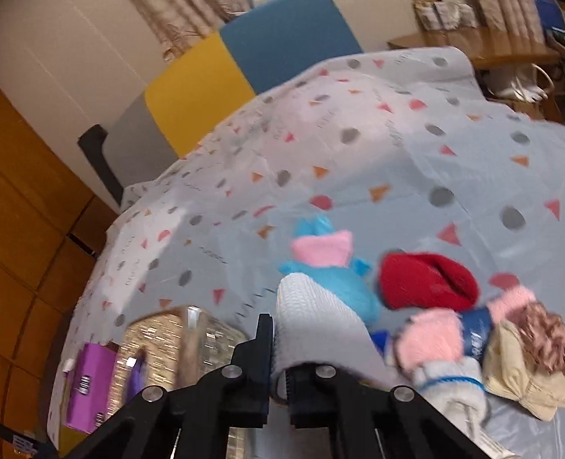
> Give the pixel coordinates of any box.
(88, 386)
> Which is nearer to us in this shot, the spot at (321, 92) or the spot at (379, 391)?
That's the spot at (379, 391).
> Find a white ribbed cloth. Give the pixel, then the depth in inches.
(316, 319), 4.2 in
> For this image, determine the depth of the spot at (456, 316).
Depth: 5.9 in.
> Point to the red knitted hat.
(428, 280)
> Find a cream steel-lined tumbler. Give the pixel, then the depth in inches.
I can't answer that: there isn't a cream steel-lined tumbler in the photo.
